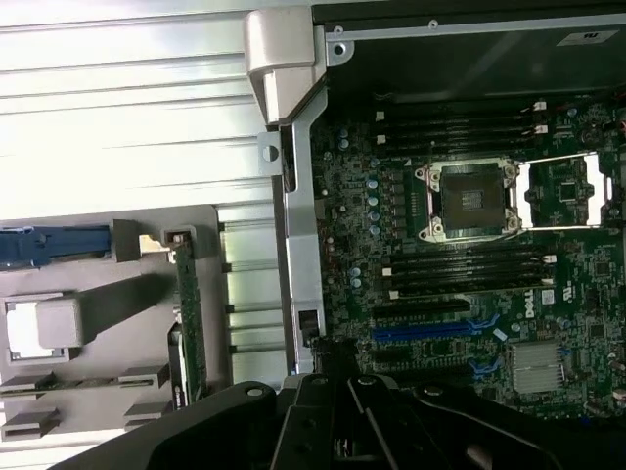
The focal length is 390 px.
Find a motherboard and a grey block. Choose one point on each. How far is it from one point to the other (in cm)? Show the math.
Motherboard: pixel (470, 225), depth ~ 35.1 cm
Grey block: pixel (29, 425), depth ~ 34.2 cm
Offset in the image plane ~ 43.7 cm
Depth offset = 35.1 - 34.2 = 0.9 cm
Distance = sqrt(offset in the image plane**2 + depth offset**2) = sqrt(43.7**2 + 0.9**2) = 43.7 cm
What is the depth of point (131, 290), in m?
0.308
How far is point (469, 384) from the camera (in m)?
0.357
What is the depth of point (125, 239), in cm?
33.9
